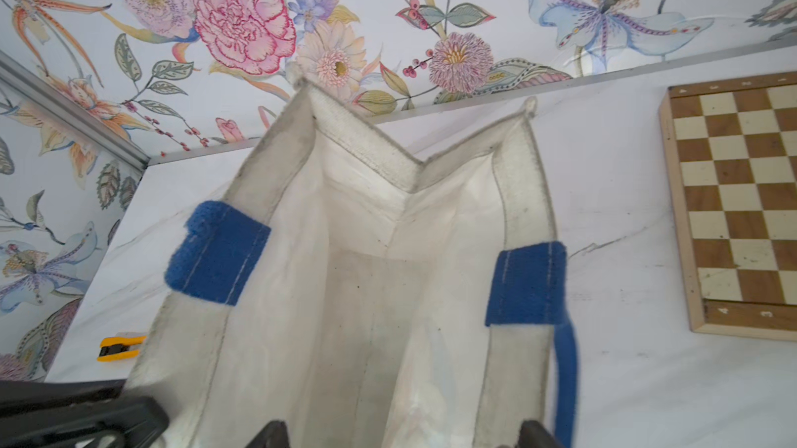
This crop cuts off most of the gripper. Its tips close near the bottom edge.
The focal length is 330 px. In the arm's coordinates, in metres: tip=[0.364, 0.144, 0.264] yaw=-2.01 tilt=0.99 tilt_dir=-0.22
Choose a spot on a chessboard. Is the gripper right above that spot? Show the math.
Chessboard: at (775, 202)
Where the gripper would land: (490, 445)
Error right in the image ≈ 0.262 m
Error up in the image ≈ 0.171 m
Image right, in the arm's axes = (cos(yaw), sin(yaw)) = (cos(-2.01), sin(-2.01)) = (-0.425, -0.905)
Image up, in the arm's axes = (-sin(yaw), cos(yaw)) = (0.905, -0.425)
Move = error right × image right + error up × image up = 0.262 × (-0.425, -0.905) + 0.171 × (0.905, -0.425) = (0.043, -0.310) m
Goal = tip + move = (0.364, 0.144) + (0.043, -0.310) = (0.407, -0.166) m
Length of the move = √(0.043² + (-0.310)²) = 0.313 m
Lined up (within 0.02 m)? 0.313 ≥ 0.02, so no
